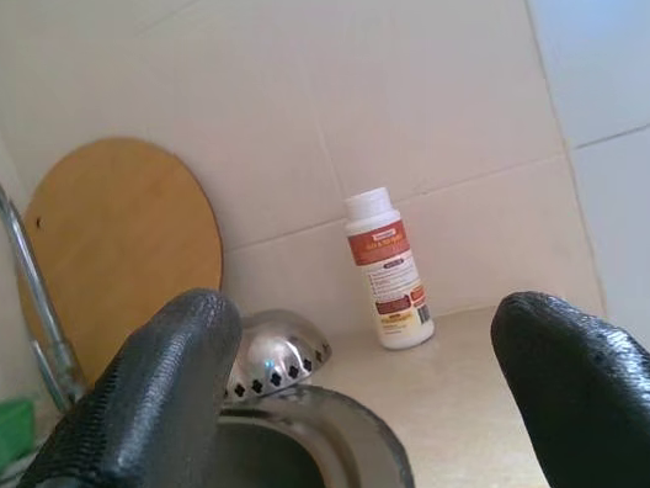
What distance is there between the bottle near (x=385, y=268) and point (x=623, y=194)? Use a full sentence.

The bottle near (x=385, y=268) and point (x=623, y=194) sit about 202 mm from each other.

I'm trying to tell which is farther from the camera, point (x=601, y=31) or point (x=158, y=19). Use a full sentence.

Checking point (x=601, y=31) against point (x=158, y=19), the farther from the camera turns out to be point (x=158, y=19).

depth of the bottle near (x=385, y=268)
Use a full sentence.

The distance between the lens and the bottle near (x=385, y=268) is 413 mm.

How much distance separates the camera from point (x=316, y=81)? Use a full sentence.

The scene depth at point (x=316, y=81) is 487 mm.

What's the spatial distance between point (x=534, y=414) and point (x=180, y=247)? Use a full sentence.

From point (x=534, y=414) to point (x=180, y=247) it is 493 mm.

